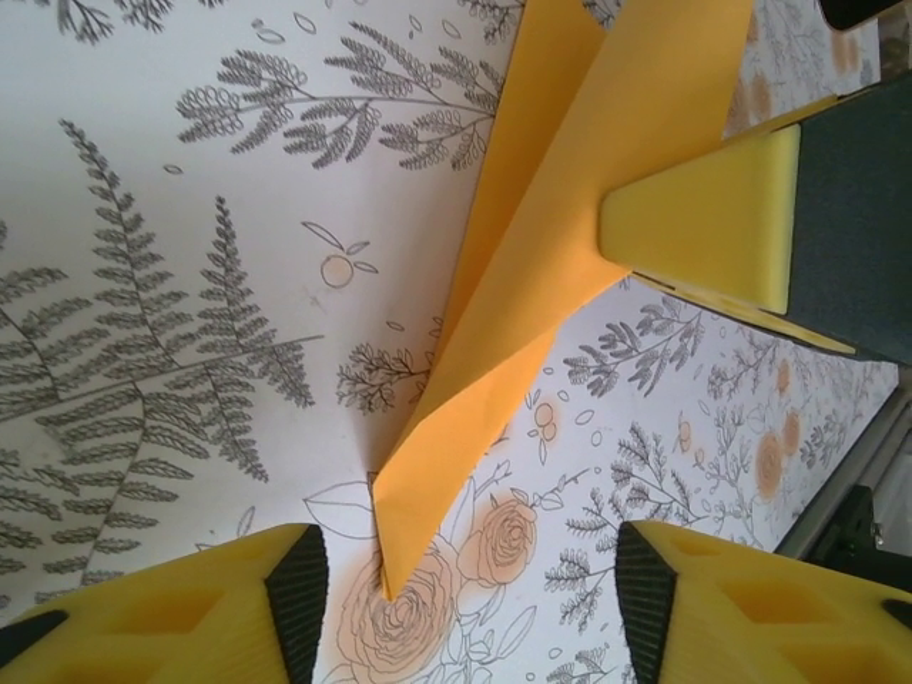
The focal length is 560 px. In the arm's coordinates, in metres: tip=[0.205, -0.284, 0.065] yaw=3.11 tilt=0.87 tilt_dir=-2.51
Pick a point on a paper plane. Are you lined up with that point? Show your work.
Paper plane: pixel (570, 171)
Going straight down, the gripper lands at: (321, 496)
Gap right in the image ~ 0.036 m
Gap up in the image ~ 0.073 m
Image right, in the arm's axes = (cos(yaw), sin(yaw)) = (cos(3.11), sin(3.11)) = (-1.000, 0.032)
Image up, in the arm's axes = (-sin(yaw), cos(yaw)) = (-0.032, -1.000)
Move = gap right * image right + gap up * image up = 0.036 * (-1.000, 0.032) + 0.073 * (-0.032, -1.000) = (-0.038, -0.072) m
Target = tip + move = (0.205, -0.284) + (-0.038, -0.072) = (0.167, -0.356) m
Distance to move = sqrt((-0.038)**2 + (-0.072)**2) = 0.081 m
Lined up (within 0.02 m)? 0.081 >= 0.02, so no
